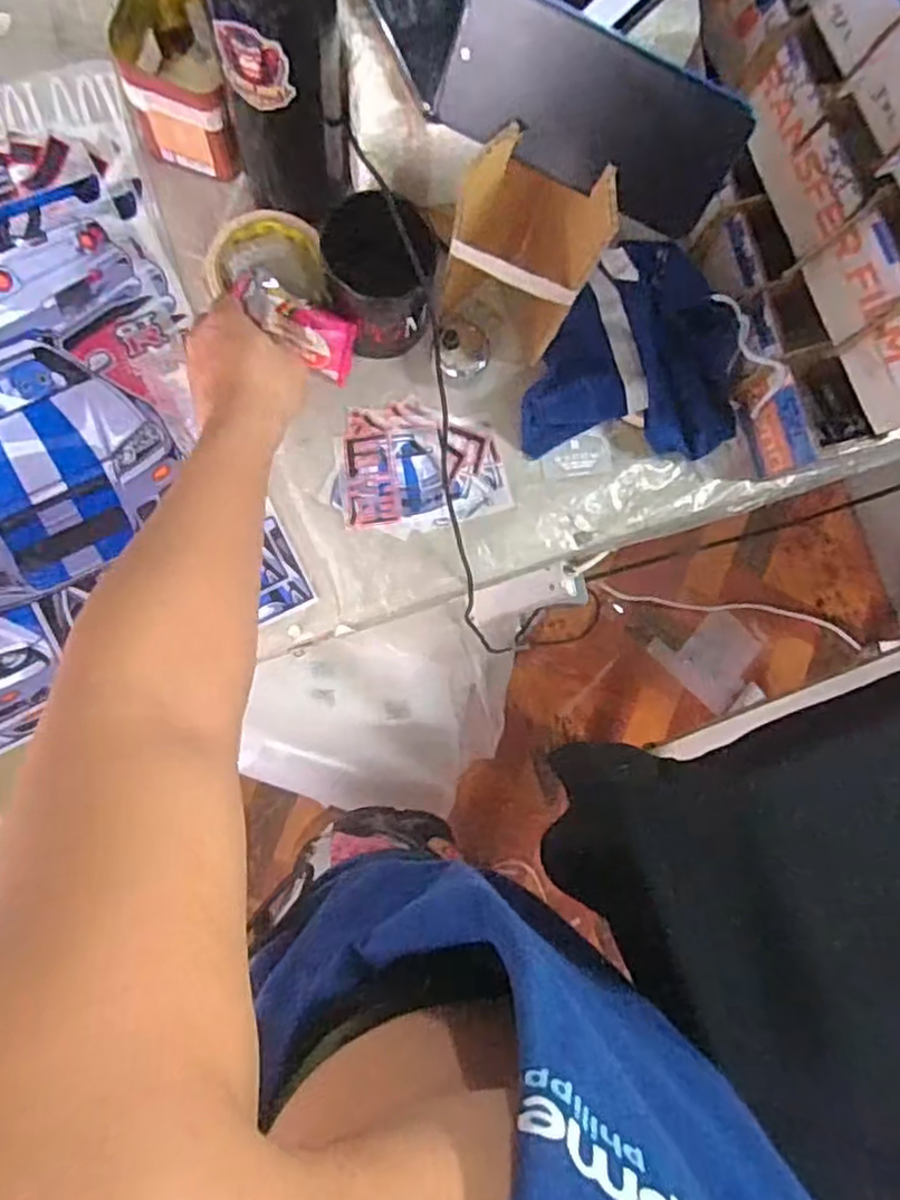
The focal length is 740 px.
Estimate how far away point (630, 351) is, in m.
0.565
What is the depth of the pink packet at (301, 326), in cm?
57.0
